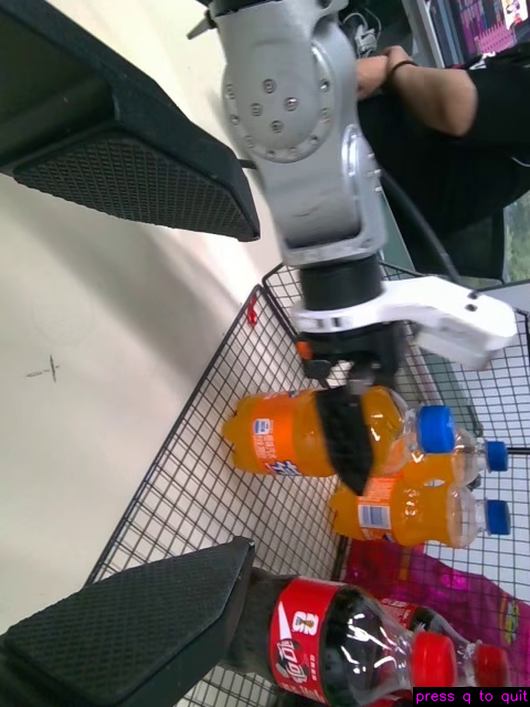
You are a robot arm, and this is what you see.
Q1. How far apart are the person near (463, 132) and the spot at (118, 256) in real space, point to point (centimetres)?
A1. about 79.5 centimeters

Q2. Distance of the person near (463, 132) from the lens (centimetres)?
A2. about 81.8 centimeters

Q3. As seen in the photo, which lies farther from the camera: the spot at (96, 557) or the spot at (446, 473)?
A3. the spot at (446, 473)

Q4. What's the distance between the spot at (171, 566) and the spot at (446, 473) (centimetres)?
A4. about 38.8 centimeters

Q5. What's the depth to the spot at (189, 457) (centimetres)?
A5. about 30.6 centimeters

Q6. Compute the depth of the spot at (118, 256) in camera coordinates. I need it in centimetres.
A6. about 28.1 centimeters

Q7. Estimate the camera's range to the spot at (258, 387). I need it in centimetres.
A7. about 38.2 centimeters

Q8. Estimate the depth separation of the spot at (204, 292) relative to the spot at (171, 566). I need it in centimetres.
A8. about 25.3 centimeters

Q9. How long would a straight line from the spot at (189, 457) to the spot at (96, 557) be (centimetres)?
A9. about 8.6 centimeters

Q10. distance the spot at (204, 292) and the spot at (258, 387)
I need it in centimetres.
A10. about 9.7 centimeters

